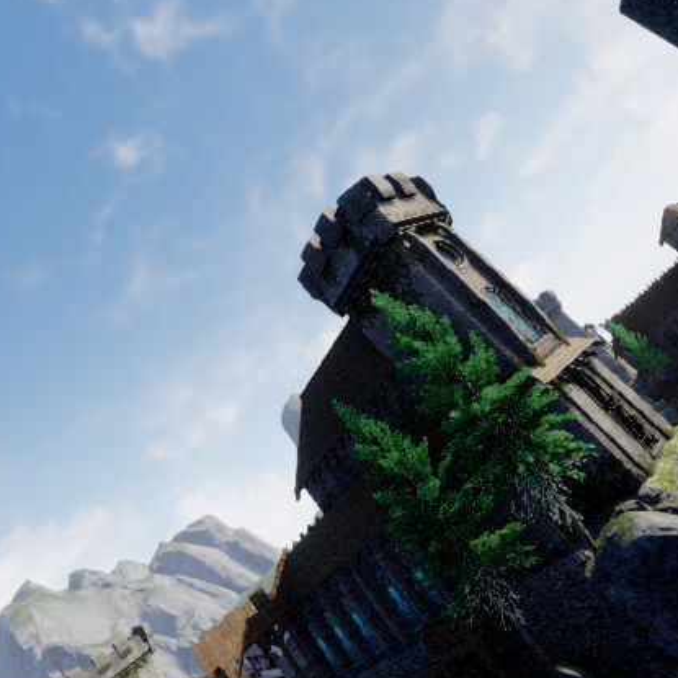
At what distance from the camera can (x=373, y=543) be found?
3193 cm

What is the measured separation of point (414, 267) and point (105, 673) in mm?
59034

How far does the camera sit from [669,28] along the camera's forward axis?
781 cm

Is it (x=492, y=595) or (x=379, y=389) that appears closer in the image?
(x=492, y=595)

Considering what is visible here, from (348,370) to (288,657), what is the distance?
19.7 meters

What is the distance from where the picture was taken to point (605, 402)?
25946mm

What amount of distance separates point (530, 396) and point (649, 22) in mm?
14236

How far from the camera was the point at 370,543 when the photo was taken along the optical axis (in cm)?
3184

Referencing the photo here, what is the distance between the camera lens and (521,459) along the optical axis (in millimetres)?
19270

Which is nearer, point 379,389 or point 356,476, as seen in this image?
point 379,389

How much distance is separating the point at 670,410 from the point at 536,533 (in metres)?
36.7

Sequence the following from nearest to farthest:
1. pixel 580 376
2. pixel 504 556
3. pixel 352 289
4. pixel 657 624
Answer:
pixel 657 624
pixel 504 556
pixel 580 376
pixel 352 289

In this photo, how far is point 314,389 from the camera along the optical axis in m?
40.3

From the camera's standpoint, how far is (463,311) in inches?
1059

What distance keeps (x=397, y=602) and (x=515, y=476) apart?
49.5 feet

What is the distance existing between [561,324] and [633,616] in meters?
65.7

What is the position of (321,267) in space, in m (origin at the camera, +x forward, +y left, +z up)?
(31.20, 1.07, 4.45)

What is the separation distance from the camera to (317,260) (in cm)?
3104

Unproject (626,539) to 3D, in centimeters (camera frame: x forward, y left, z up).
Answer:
(1908, -1002, -690)

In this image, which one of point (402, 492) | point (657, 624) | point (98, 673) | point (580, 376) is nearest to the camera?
point (657, 624)

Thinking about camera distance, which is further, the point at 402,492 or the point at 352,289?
the point at 352,289

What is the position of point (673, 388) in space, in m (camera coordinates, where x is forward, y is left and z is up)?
(57.25, -35.67, -4.93)

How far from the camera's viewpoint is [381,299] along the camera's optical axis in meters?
23.3
